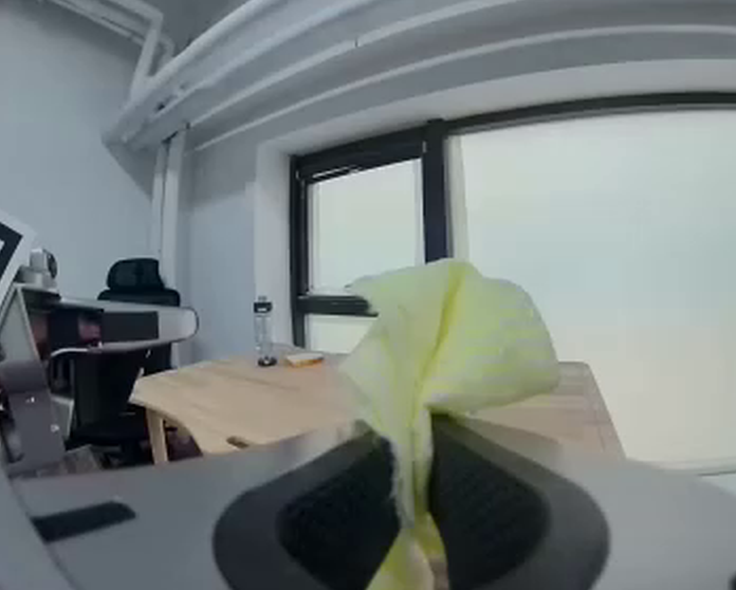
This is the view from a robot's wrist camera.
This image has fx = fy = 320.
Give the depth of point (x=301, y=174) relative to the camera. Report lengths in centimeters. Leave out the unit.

186.0

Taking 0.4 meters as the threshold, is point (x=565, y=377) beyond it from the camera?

yes

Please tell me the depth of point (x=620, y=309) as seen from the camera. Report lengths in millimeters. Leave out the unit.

1085

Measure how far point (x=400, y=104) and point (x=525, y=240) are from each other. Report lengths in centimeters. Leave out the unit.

80.9

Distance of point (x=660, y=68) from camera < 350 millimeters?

no

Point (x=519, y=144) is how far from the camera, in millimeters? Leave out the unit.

1244

